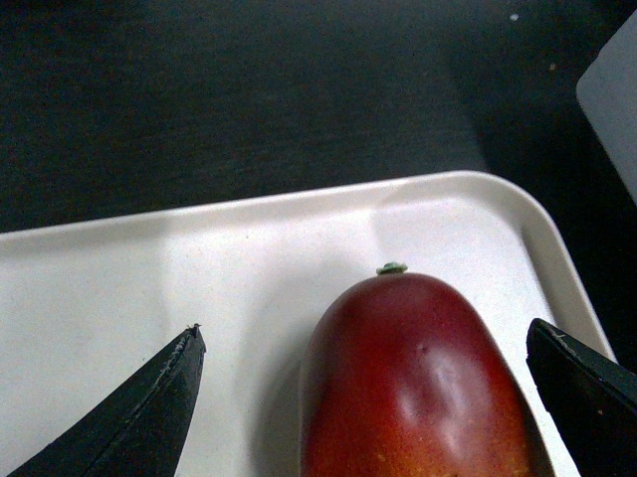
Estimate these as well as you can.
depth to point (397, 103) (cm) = 19
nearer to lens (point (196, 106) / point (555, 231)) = point (555, 231)
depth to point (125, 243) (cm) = 16
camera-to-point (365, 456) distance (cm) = 8
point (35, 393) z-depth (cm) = 14
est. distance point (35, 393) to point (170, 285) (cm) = 6
